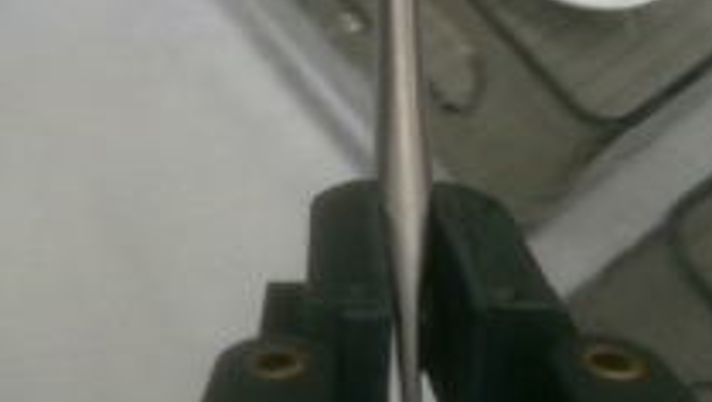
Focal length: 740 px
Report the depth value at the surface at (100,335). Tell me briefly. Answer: The depth is 214 mm.
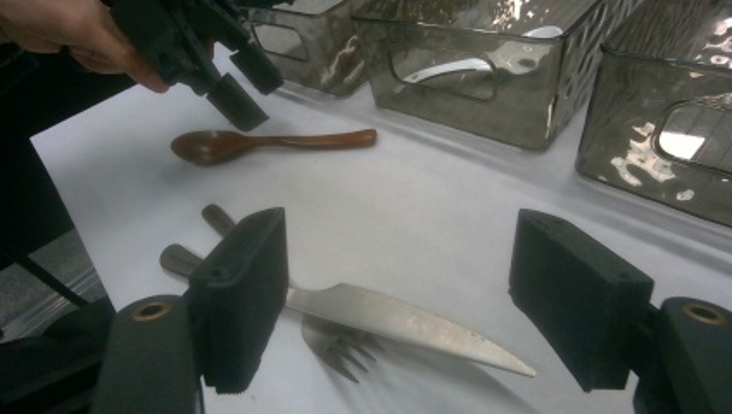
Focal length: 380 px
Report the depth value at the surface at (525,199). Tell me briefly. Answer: The depth is 222 mm.
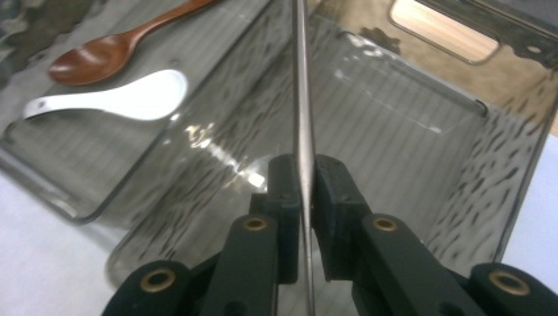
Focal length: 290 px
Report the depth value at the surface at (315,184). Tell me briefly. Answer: The depth is 88 mm.
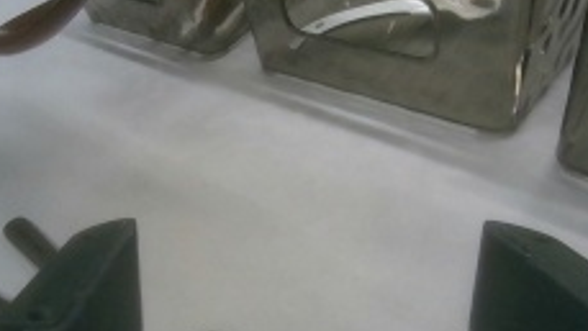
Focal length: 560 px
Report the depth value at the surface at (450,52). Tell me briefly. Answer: The depth is 238 mm.
